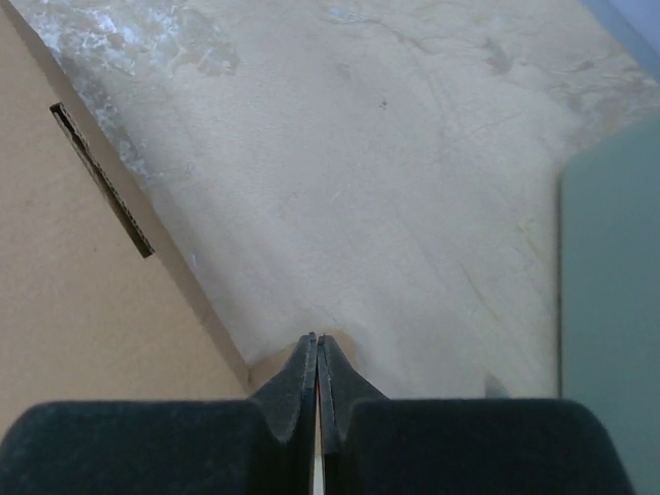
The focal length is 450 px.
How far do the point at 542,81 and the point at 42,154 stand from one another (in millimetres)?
261

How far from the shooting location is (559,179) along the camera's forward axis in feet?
0.862

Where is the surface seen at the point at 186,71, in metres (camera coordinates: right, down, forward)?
(-0.071, -0.087, 0.220)

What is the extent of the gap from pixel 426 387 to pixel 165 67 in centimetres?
20.8

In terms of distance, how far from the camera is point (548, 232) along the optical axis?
258 millimetres

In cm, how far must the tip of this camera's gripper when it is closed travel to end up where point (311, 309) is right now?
7.6

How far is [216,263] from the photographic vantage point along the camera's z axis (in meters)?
0.215

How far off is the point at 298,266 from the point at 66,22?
160mm

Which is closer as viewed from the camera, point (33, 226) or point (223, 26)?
point (33, 226)

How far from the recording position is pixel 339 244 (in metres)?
0.230

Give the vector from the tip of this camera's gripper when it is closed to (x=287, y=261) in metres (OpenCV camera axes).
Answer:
(-0.017, -0.021, 0.075)

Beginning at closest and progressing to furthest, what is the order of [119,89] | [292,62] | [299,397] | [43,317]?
1. [299,397]
2. [43,317]
3. [119,89]
4. [292,62]

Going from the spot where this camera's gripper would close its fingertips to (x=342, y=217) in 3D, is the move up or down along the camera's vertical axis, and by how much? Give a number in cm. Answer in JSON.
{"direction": "up", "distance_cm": 4.4}

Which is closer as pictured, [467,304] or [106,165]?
[106,165]

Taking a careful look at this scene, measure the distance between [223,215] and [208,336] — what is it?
8.1cm

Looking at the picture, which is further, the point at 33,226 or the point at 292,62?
the point at 292,62

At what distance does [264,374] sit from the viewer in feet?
0.687

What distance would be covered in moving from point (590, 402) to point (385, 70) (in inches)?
7.93

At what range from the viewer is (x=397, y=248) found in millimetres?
237

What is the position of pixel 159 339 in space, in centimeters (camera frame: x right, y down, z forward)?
(-5.7, 3.1, 14.8)

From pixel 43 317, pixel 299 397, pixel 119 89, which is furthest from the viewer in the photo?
pixel 119 89

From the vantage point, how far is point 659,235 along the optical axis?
18.7 centimetres

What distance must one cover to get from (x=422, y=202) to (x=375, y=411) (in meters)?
0.216

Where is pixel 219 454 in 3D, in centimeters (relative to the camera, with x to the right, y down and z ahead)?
(-0.8, 1.5, 3.1)

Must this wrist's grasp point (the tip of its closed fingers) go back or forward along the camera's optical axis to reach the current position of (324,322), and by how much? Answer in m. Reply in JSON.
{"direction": "forward", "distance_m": 0.077}

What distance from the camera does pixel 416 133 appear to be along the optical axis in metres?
0.245

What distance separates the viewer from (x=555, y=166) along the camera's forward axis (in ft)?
0.863
